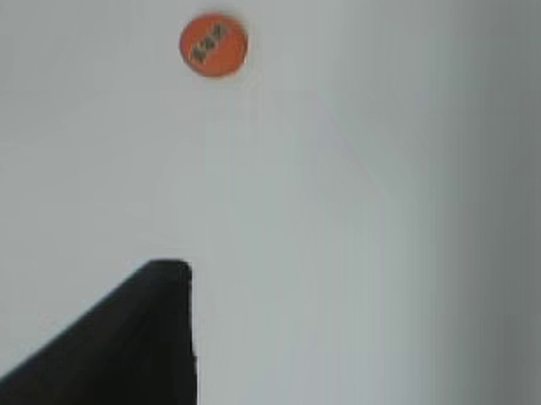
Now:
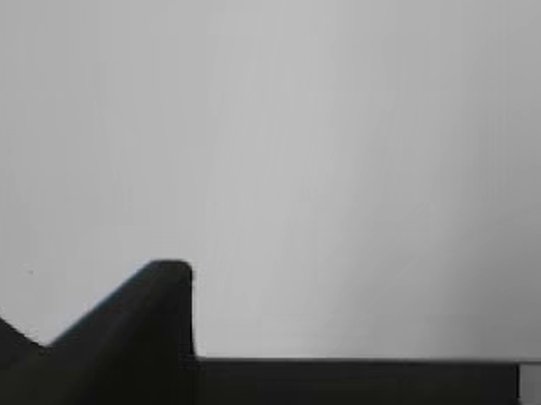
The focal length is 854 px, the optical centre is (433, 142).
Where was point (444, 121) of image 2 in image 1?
out of view
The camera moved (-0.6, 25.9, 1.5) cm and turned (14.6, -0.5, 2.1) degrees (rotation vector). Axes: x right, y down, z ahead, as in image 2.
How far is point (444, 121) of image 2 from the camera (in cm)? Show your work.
Same point in image 1: out of view, so can't triangulate
Depth by eye ≈ 33.0 cm
